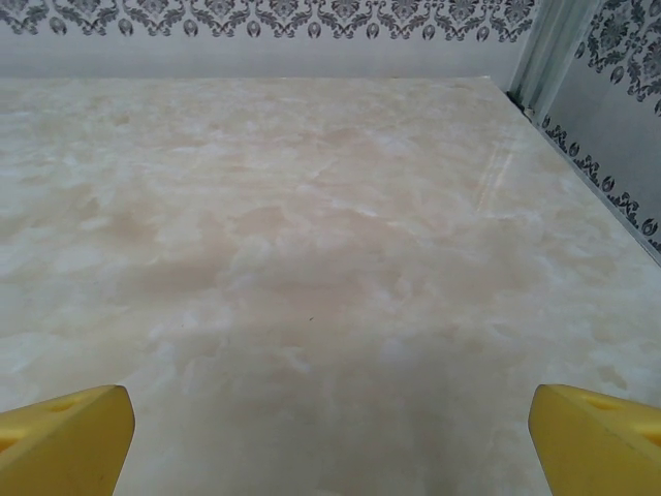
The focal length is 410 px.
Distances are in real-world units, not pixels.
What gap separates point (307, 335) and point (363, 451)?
0.203ft

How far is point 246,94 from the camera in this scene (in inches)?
15.25

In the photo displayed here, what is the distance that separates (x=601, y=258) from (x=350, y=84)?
0.283 meters

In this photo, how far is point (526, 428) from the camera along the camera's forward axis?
7.15 inches

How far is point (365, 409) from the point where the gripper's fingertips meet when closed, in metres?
0.098

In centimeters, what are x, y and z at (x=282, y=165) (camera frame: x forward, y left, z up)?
(31.1, 3.7, 6.6)

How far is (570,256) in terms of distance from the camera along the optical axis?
26.0cm

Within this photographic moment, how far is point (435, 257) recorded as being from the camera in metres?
0.253

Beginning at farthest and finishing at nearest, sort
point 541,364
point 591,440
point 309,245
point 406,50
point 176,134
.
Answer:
point 406,50, point 176,134, point 309,245, point 541,364, point 591,440

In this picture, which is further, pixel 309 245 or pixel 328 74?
pixel 328 74

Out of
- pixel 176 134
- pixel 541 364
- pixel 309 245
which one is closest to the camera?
pixel 541 364

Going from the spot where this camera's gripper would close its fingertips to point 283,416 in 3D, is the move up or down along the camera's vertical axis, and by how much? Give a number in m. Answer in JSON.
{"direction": "down", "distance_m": 0.038}

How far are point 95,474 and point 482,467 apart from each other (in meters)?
0.149

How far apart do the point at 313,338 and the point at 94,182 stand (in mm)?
199

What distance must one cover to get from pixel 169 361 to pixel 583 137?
16.85 inches

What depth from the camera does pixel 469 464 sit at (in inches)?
6.68

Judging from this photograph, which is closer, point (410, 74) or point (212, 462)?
point (212, 462)

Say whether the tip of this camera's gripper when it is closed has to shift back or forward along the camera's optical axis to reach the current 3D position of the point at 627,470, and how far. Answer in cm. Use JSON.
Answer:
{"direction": "back", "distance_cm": 2.7}

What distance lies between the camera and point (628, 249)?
267 millimetres

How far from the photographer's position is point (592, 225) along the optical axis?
0.924 ft

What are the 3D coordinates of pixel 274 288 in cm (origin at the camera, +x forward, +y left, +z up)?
(22.9, 3.2, -2.0)

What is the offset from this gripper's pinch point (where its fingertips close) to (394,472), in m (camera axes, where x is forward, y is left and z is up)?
(0.073, -0.025, -0.055)

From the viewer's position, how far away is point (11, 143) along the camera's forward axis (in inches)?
12.26

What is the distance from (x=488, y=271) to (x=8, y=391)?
255 mm

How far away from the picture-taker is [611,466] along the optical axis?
0.070 m

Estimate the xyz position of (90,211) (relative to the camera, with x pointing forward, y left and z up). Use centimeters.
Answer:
(26.4, 15.7, 2.7)

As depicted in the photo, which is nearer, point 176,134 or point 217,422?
point 217,422
